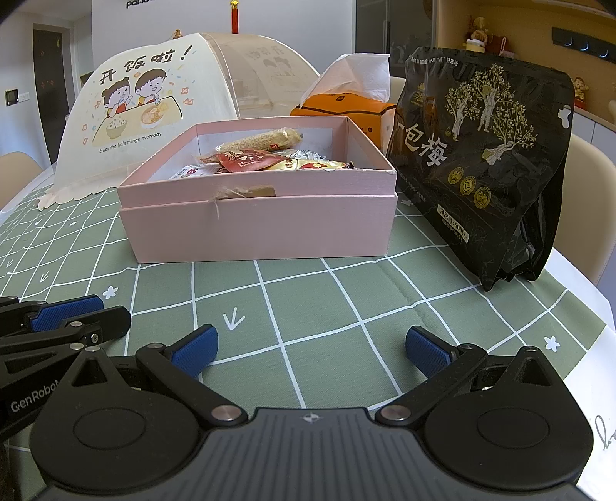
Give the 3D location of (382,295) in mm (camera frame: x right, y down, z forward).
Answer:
(45, 22, 179)

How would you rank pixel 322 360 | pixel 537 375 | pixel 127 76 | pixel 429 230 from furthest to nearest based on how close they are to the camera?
pixel 127 76 > pixel 429 230 > pixel 322 360 > pixel 537 375

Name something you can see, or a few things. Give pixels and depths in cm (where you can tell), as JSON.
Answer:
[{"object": "big black plum bag", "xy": [481, 154], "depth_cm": 17.5}, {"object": "cream mesh food cover", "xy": [134, 116]}, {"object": "orange tissue box", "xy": [343, 108], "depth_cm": 34.5}, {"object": "pink box", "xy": [262, 231], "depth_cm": 19.2}]

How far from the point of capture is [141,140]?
339mm

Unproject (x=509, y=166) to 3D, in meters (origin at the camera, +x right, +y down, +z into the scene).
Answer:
(0.131, -0.063, 0.149)

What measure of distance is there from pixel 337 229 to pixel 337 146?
18.9 centimetres

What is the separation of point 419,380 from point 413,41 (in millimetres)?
1690

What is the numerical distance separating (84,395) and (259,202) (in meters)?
0.150

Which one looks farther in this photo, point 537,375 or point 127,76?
point 127,76

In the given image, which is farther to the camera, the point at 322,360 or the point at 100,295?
the point at 100,295

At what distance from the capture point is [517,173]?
0.143 m

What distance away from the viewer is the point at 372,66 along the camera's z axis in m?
0.305

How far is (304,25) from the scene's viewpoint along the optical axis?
4.707 ft

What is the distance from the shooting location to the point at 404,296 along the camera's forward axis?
0.177 metres

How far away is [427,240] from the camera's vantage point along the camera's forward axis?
22.6cm

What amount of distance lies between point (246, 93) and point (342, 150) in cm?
38.0

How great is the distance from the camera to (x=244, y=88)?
1.820ft

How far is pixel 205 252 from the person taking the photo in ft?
0.655
